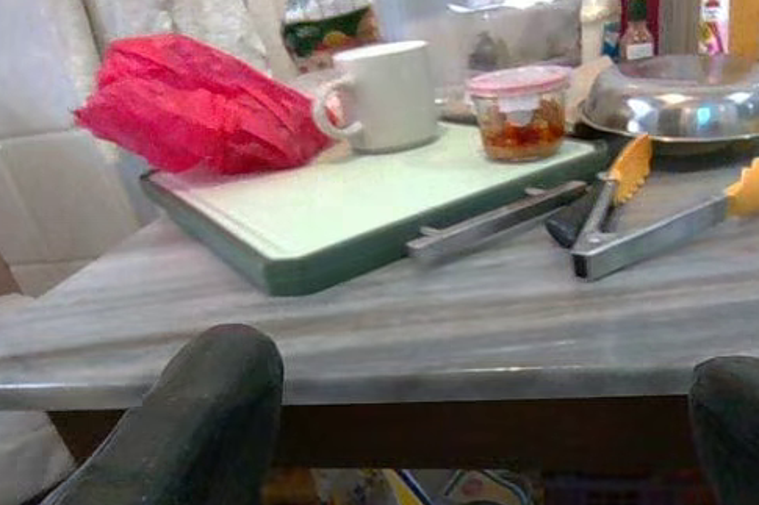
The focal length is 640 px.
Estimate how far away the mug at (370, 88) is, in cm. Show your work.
Physical size: about 8.5 cm
Endpoints: (365, 47), (380, 151)
Size in the image = sqrt((380 - 365)^2 + (151 - 47)^2) = 105 px
Distance from the camera = focal length * physical size / size in the image = 640 * 8.5 / 105 = 51.8 cm
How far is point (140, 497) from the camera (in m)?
0.06
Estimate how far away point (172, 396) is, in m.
0.08
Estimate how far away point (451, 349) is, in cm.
29.4
